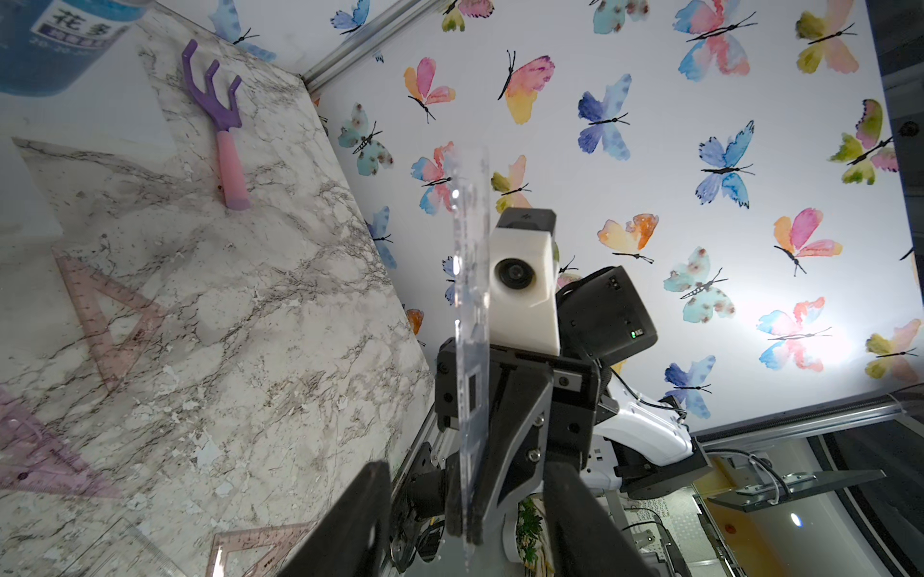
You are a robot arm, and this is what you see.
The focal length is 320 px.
Operator check: the pink ruler located at (113, 357) left or right of TCP?

Left.

Estimate how much forward motion is left before the fingertips draw level with the pink ruler located at (113, 357).

157 millimetres.

